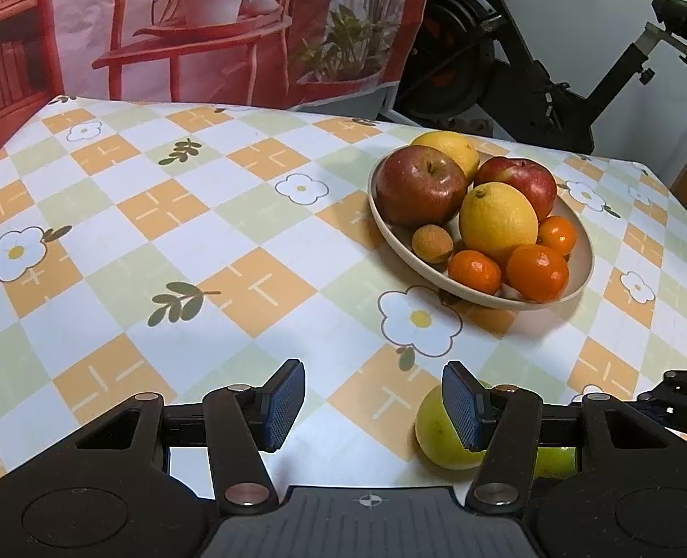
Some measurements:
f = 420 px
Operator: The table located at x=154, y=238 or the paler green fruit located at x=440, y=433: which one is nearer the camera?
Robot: the paler green fruit
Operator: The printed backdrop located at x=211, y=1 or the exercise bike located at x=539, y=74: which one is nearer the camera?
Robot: the printed backdrop
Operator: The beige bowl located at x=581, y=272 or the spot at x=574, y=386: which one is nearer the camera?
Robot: the spot at x=574, y=386
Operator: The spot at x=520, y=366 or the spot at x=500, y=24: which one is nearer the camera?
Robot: the spot at x=520, y=366
